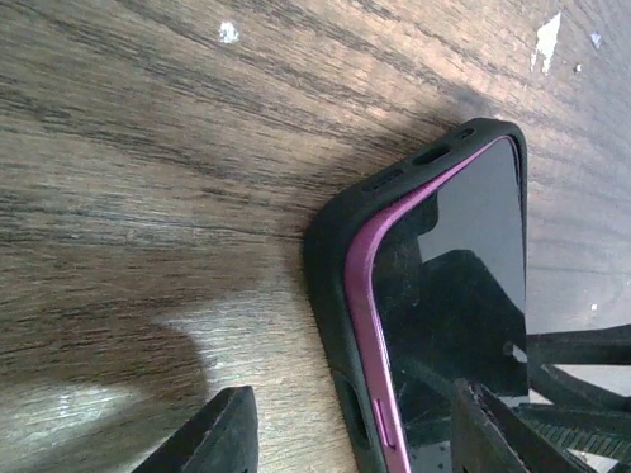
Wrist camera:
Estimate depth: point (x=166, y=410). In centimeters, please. Looks like 9.5 centimeters.
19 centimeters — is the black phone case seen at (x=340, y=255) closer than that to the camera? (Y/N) Y
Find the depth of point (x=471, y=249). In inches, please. 5.1 inches.
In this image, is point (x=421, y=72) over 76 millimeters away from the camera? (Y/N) Y
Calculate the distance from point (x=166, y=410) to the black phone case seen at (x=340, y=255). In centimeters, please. Estimated: 4.4 centimeters.
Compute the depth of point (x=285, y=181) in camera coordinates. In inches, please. Looks like 4.0 inches.
